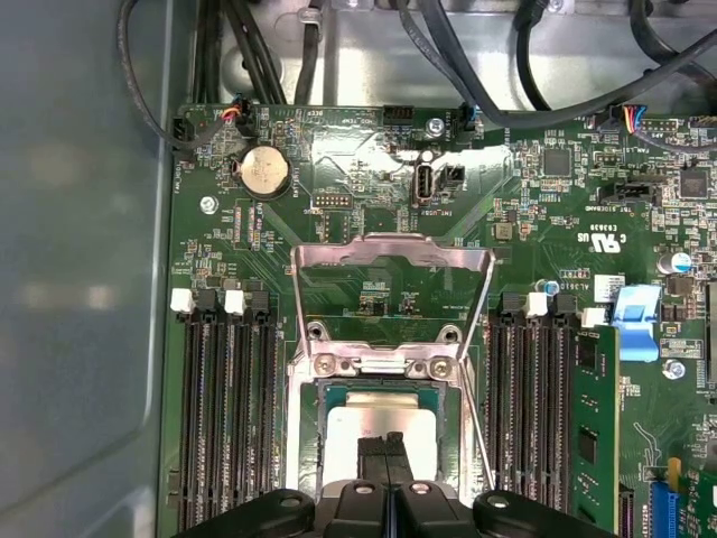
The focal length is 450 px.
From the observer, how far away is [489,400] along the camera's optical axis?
0.591 feet

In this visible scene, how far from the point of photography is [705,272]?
184 millimetres

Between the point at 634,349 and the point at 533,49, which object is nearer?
the point at 634,349

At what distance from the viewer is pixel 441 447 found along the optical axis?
0.588 feet

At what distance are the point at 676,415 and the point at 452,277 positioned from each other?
108 millimetres

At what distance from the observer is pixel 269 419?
181mm

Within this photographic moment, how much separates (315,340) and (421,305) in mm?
46

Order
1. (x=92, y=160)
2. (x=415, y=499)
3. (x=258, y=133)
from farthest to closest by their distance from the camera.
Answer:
(x=258, y=133), (x=92, y=160), (x=415, y=499)

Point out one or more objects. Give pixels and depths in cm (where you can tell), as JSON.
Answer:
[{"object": "cpu cover", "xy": [392, 250]}, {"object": "motherboard", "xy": [370, 181], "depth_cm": 18.7}]

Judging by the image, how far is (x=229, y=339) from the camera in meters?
0.181

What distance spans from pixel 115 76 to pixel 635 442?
0.790 ft

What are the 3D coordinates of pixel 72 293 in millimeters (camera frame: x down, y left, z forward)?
(6, 83, 130)

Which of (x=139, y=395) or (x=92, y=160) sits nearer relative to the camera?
(x=92, y=160)

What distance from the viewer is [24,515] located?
4.41 inches

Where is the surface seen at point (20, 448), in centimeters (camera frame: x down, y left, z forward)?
(4.4, 8.4, 11.0)

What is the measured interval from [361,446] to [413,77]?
160mm

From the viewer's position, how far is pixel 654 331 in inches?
7.22

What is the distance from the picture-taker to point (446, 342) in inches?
7.17
